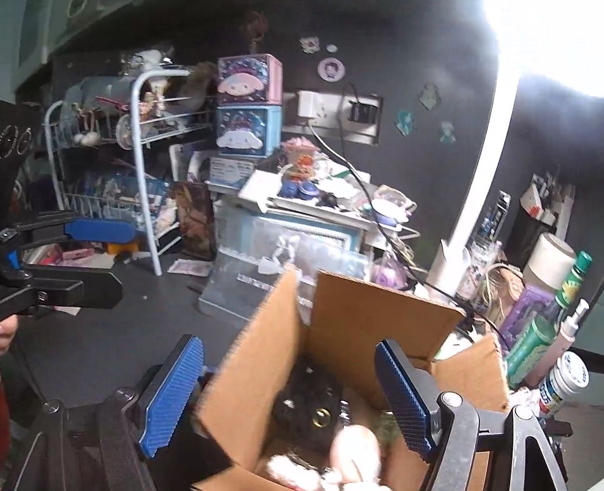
Measured from the camera, point 217,368 is 33 centimetres away.
Measured from the camera, point 372,343 is 25 centimetres away.
Measured from the camera, point 342,108 is 51 centimetres away.
